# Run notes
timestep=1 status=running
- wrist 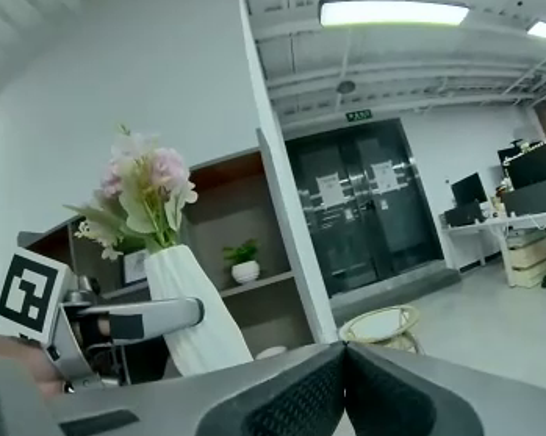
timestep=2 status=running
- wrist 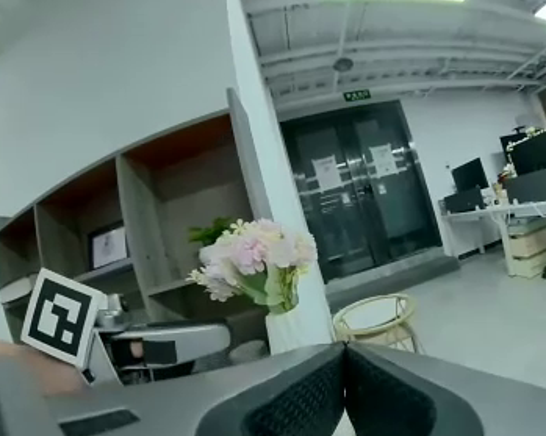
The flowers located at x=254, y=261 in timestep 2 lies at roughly twenty-three centimetres from the camera.
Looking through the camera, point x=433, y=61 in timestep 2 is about two hundred forty-four centimetres away.
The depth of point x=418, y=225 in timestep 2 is two hundred ninety-eight centimetres.
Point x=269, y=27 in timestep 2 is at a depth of one hundred ninety-two centimetres.
